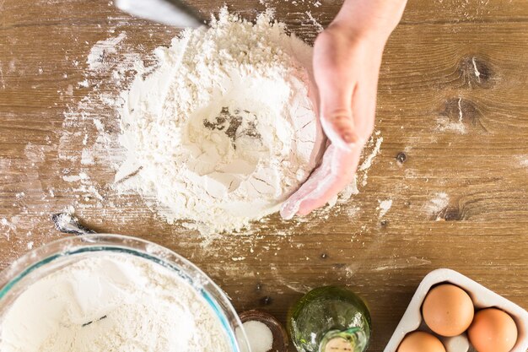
Query: Please work out how wide the pile of white flour seen at (222, 124) is.
Result: ~20.1cm
Query: Not the pixel distance, the real one: how far is the brown egg seen at (448, 310) from the pile of white flour seen at (222, 124)?
Result: ~25.8cm
Query: Tell me if the brown egg seen at (448, 310) would slide into a 7cm opening without touching the sides.
Result: Yep
